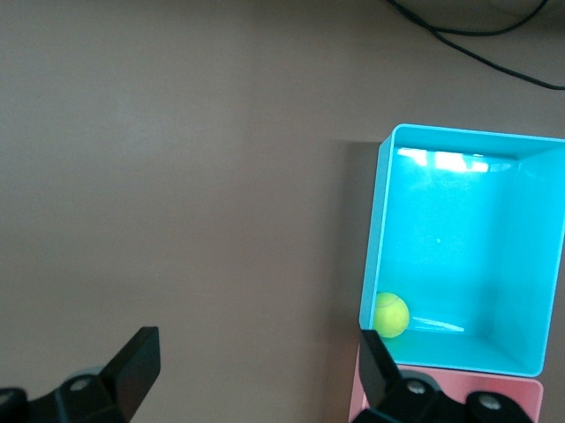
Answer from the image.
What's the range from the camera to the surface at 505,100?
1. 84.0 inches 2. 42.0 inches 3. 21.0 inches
3
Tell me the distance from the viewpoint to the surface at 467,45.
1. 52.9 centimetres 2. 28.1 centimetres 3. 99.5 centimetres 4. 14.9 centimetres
1
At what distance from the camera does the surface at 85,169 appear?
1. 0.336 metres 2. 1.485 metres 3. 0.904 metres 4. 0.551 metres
4
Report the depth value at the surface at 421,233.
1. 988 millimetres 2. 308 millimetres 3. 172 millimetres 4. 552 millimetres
4
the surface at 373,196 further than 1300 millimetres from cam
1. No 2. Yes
1
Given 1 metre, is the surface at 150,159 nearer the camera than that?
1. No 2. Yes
2
